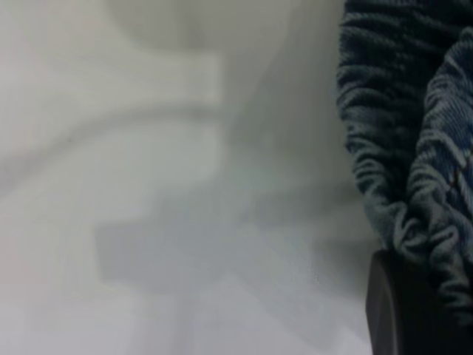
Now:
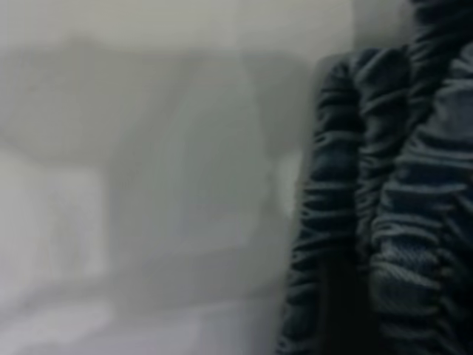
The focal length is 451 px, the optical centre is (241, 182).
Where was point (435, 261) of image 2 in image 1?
moved
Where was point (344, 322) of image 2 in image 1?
on the gripper
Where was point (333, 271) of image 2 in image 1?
on the gripper
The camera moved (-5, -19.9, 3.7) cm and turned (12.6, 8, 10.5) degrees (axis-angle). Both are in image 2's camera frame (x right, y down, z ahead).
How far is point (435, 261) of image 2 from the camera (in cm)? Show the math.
In image 1: it moved, so can't triangulate
Estimated depth ≈ 10.5 cm
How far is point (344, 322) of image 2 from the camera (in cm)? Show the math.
In image 1: it moves with the camera, so can't triangulate
Estimated depth ≈ 9.1 cm
